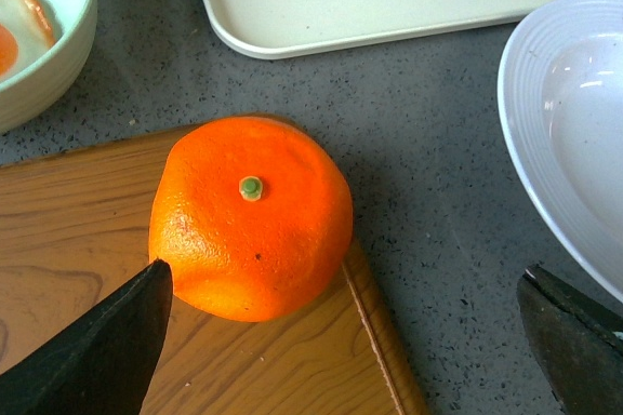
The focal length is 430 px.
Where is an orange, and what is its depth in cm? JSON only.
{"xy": [250, 216], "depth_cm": 13.3}
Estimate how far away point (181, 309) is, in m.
0.174
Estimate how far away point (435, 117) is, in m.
0.248
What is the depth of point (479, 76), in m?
0.267
